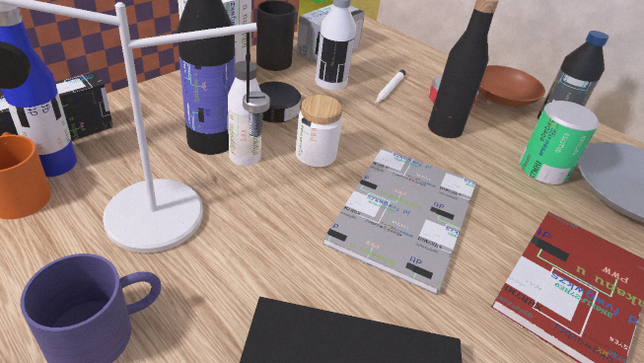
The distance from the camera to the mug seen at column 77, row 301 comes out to 50 cm.
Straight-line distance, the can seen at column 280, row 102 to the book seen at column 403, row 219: 29 cm.
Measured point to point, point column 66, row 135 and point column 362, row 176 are 42 cm apart.
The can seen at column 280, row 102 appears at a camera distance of 78 cm.
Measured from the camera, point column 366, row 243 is 60 cm away.
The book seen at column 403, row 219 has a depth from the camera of 64 cm.
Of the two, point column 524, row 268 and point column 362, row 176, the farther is point column 362, row 176.
